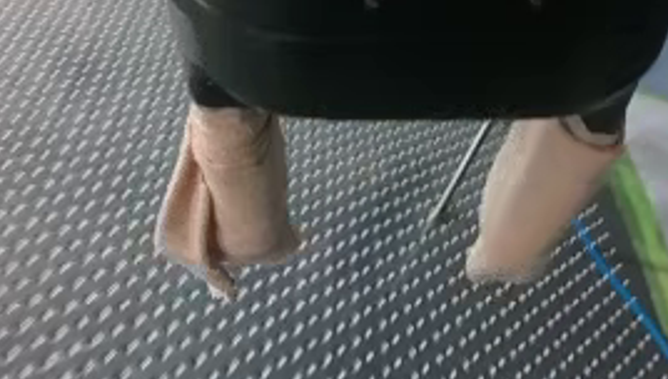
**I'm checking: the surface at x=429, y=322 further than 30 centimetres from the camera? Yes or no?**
Yes.

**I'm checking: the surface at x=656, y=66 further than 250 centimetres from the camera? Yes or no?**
No.

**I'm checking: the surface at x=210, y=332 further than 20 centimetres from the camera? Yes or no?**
Yes.

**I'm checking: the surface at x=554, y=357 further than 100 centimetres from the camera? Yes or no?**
No.

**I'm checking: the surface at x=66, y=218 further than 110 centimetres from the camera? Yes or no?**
No.

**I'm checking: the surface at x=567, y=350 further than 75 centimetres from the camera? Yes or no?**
No.

